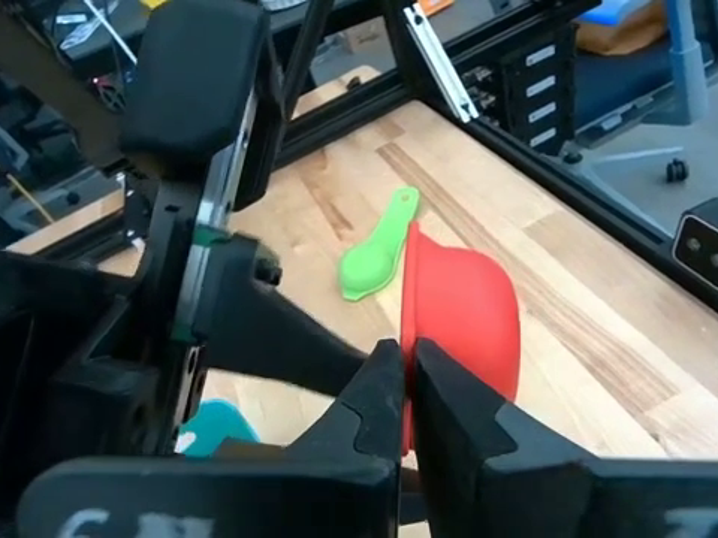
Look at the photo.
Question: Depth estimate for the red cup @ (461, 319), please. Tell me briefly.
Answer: The camera is separated from the red cup @ (461, 319) by 12.3 cm.

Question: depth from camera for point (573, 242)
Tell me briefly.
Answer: The camera sees point (573, 242) at a depth of 39.9 cm.

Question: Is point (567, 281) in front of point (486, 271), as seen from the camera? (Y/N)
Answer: N

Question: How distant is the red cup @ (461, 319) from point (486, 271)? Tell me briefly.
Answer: The direct distance between point (486, 271) and the red cup @ (461, 319) works out to 1.9 cm.

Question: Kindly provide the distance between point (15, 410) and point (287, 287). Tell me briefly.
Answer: Point (287, 287) lies at a distance from point (15, 410) of about 37.7 cm.

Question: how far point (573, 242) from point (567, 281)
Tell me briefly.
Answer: Point (573, 242) and point (567, 281) sit about 4.3 cm from each other.

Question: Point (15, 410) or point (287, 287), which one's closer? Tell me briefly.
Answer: Between point (287, 287) and point (15, 410), the one that comes first in depth is point (15, 410).

